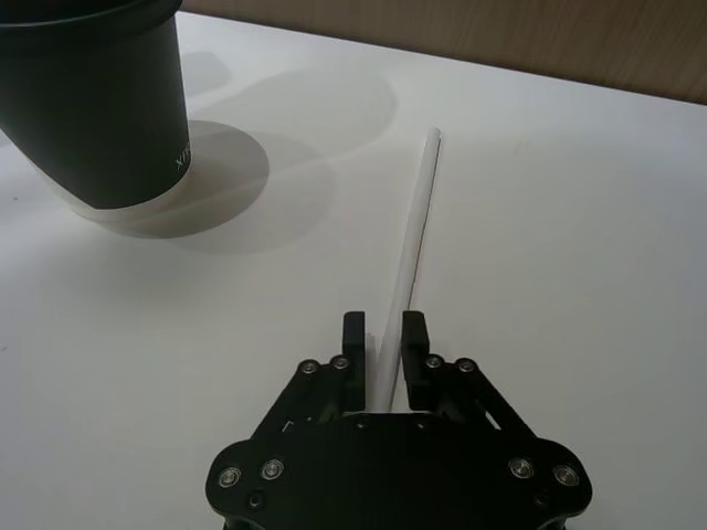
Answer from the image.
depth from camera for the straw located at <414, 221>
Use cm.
22.5 cm
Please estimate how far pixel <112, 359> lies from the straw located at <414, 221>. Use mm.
150 mm
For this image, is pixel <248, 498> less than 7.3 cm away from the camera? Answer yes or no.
no
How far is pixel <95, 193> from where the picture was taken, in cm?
18.9 cm
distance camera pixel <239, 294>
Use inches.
7.5 in
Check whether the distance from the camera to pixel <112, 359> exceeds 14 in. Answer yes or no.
no
